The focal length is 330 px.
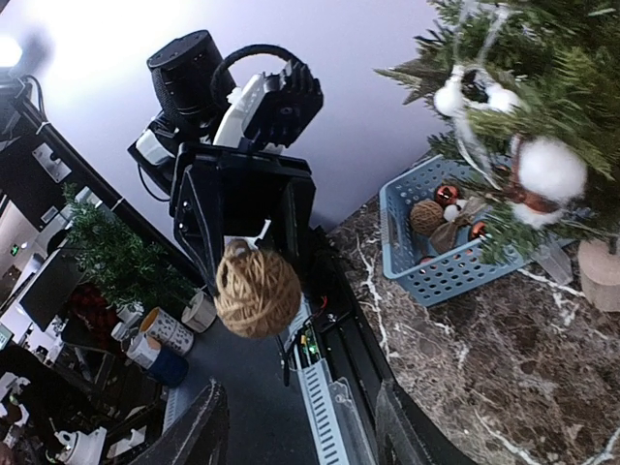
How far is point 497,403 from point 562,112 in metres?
0.281

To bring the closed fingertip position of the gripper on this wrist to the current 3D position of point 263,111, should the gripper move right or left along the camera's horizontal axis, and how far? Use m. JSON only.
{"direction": "left", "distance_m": 0.021}

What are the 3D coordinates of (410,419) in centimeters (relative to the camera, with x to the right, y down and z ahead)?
(2.7, 4.6, 7.0)

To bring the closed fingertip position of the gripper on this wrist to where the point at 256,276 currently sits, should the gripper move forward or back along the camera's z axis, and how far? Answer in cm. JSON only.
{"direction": "forward", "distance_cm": 8.0}

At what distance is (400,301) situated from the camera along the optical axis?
1.461 feet

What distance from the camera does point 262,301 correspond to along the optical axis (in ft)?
0.563

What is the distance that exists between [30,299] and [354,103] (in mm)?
872

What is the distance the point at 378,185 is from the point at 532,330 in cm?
50.4

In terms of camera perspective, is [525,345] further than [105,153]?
No

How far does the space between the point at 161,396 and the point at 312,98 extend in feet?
2.515

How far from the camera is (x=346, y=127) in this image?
0.673m

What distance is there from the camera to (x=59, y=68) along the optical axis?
0.515 meters

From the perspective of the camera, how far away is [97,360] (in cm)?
288.1

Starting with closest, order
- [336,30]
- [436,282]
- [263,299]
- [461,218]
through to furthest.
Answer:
[263,299] < [436,282] < [461,218] < [336,30]

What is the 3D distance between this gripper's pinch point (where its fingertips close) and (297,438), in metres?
0.360

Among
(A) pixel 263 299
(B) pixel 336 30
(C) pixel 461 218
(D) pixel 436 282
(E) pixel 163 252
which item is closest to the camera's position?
(A) pixel 263 299

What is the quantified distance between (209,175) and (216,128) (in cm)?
8.6

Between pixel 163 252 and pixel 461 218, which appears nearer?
pixel 461 218

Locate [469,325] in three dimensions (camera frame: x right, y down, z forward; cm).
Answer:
(19.6, 10.7, 34.3)

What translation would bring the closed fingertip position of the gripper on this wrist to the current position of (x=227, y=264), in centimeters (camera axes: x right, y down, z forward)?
(-4.0, -3.4, 8.3)

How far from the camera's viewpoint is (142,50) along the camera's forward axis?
0.543 m

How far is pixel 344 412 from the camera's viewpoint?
368 millimetres

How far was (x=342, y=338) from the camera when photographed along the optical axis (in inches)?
18.71

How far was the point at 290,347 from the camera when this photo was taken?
0.529m

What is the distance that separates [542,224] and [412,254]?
0.326 meters

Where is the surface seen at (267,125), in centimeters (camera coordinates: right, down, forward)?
(-1.9, -6.2, 18.5)

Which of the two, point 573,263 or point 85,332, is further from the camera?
point 85,332
